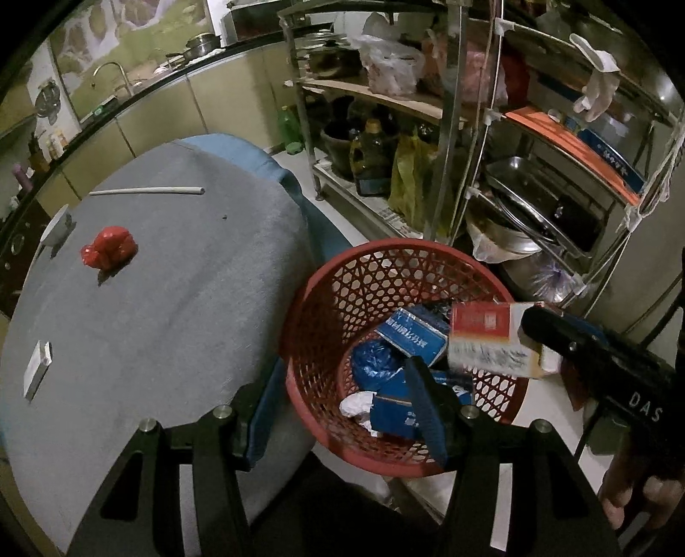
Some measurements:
(1) How far does the camera sit from the point at <332, 389>?
[A] 3.9 inches [B] 11.5 inches [C] 6.7 inches [D] 19.5 inches
Solution: [B]
(2) How far does the camera sit from the blue bag located at <377, 366>?
[A] 1.8 inches [B] 3.3 inches [C] 6.1 inches [D] 11.2 inches
Solution: [D]
(3) How far does the camera sit from the red basket located at <325, 300>?
[A] 11.2 inches [B] 17.7 inches
Solution: [A]
